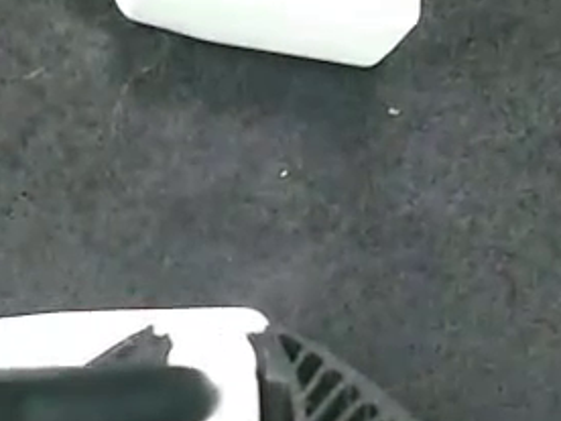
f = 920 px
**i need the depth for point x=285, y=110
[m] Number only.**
0.166

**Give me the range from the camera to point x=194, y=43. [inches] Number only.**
6.5

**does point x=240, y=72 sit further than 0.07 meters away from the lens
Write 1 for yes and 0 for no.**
1

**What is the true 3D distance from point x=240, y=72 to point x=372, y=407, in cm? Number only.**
7.5

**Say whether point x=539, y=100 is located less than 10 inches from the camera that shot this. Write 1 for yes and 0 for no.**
1

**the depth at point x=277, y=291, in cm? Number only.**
16.1

